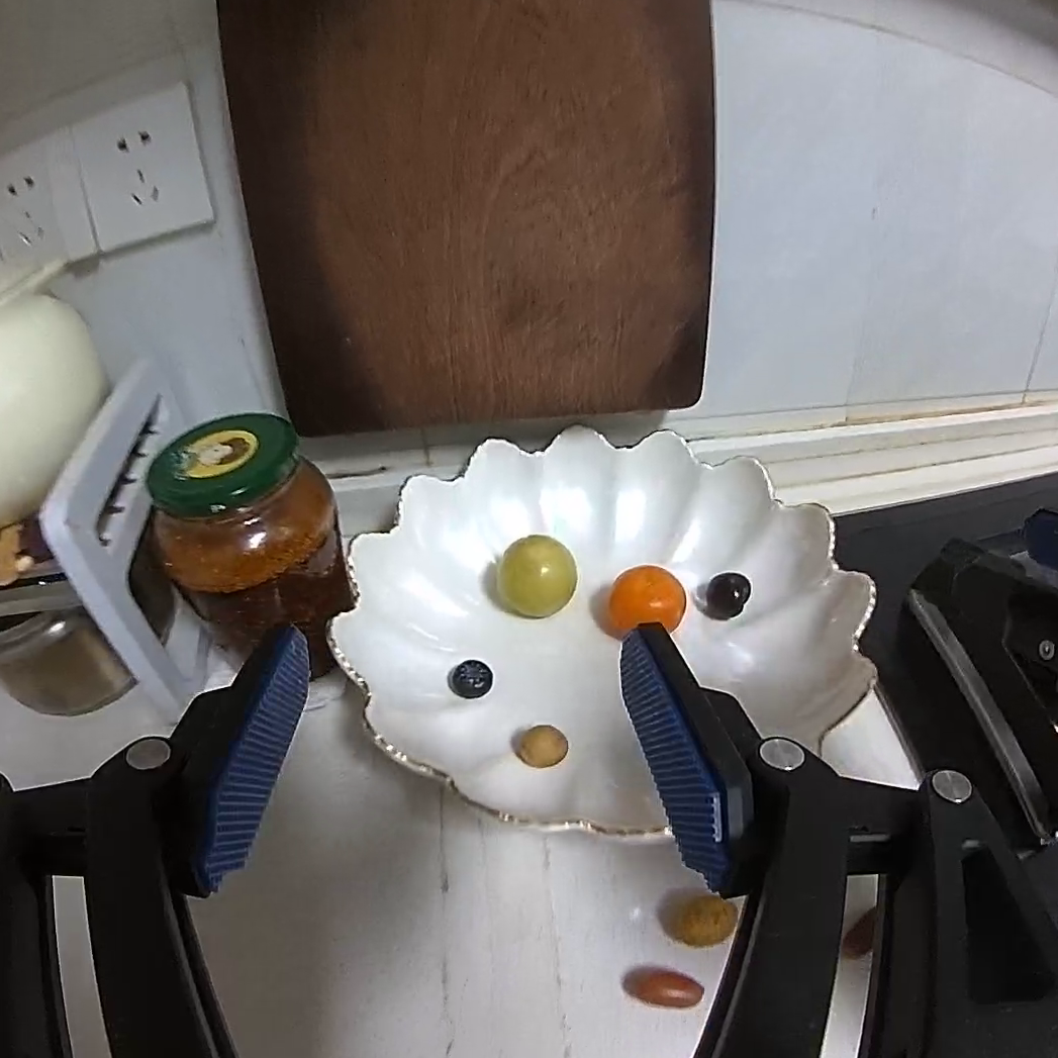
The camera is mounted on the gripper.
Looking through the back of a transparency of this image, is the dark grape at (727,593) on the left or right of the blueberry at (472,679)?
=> left
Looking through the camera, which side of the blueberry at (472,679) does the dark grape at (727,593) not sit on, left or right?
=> left
